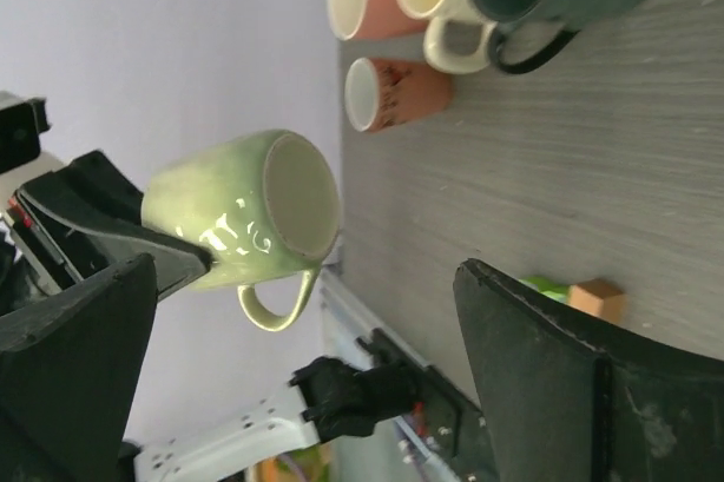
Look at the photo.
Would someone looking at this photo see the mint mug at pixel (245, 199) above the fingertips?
Yes.
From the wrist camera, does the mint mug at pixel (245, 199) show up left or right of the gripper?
Left.
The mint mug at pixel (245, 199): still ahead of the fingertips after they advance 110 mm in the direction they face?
No.
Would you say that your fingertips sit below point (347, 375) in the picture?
No.
